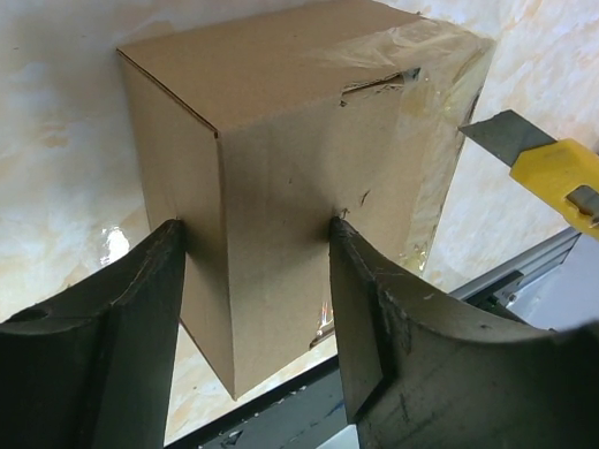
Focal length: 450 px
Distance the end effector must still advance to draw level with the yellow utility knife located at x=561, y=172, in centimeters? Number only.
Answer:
0.9
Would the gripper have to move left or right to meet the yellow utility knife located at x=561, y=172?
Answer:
right
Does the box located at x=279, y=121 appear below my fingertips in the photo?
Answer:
no
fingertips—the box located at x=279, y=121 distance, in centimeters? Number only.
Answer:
5.5
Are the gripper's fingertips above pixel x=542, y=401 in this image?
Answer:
yes
